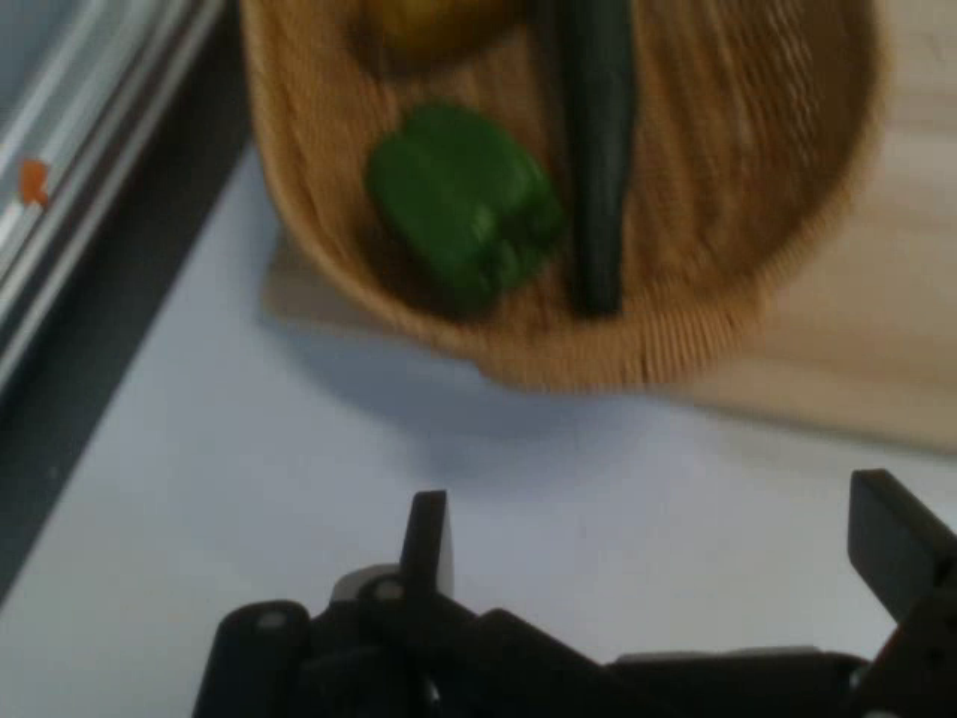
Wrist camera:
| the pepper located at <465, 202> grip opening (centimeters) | 6 |
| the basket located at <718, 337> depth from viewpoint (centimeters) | 35 |
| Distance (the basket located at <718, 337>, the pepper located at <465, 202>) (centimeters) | 12 |
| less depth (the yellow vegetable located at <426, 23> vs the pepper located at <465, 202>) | pepper |
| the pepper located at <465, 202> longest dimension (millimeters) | 90 |
